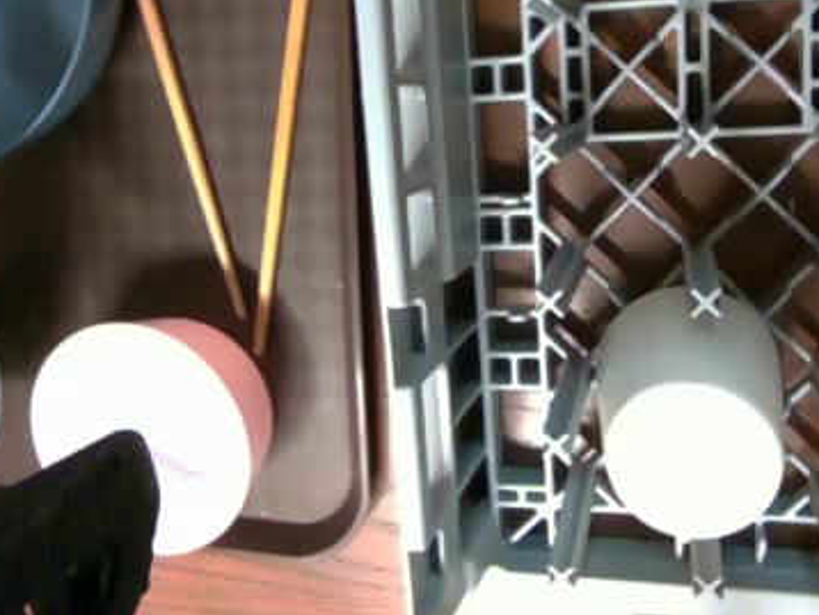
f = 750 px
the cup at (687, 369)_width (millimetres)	60
